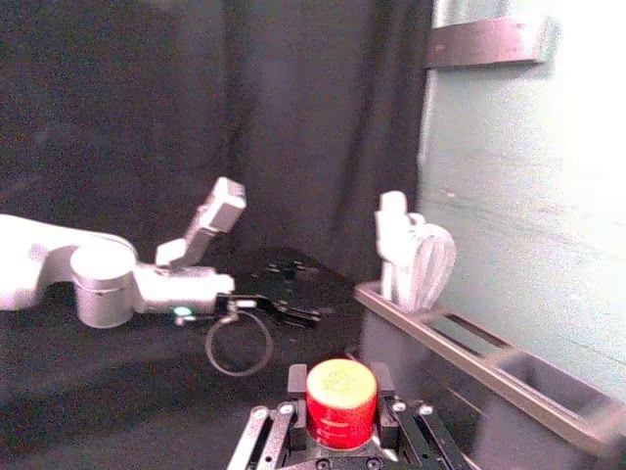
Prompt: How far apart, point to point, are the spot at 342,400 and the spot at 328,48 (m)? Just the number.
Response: 0.865

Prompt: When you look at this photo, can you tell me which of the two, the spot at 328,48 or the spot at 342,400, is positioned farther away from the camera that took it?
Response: spot at 328,48

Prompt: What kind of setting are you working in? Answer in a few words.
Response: A robot workspace with dark curtains

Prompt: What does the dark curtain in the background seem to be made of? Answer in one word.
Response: Fabric

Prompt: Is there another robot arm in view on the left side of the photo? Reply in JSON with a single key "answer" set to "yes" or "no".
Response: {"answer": "yes"}

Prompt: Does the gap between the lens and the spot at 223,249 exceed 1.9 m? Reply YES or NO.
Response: NO

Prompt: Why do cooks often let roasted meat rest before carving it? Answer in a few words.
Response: So it keeps its juices

